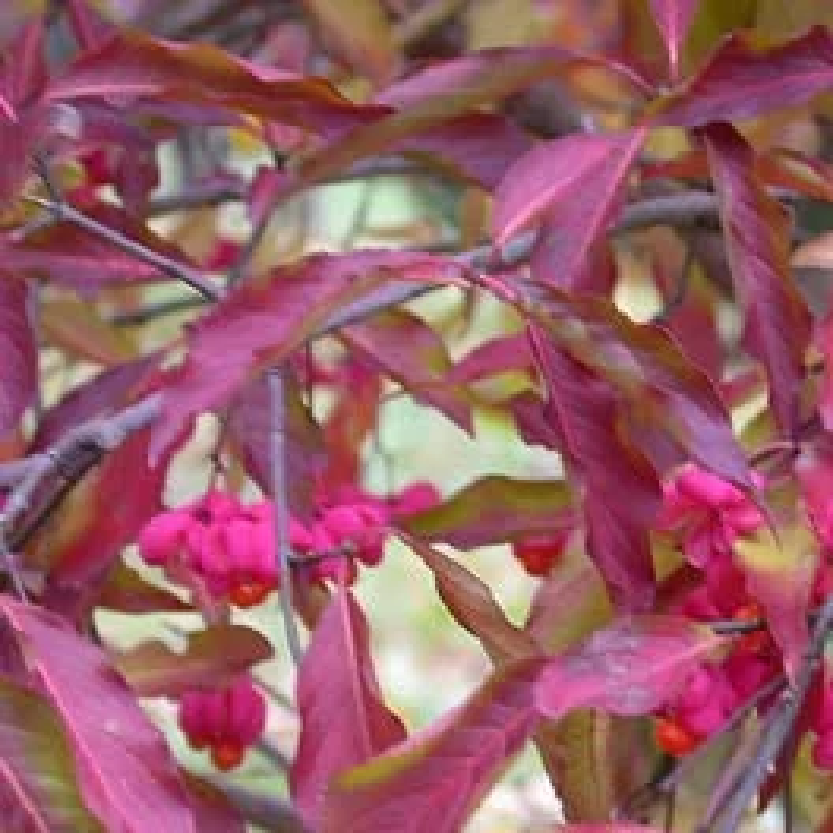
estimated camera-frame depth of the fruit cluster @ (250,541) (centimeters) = 55.5
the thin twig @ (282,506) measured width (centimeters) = 0.2
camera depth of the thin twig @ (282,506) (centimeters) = 54.3
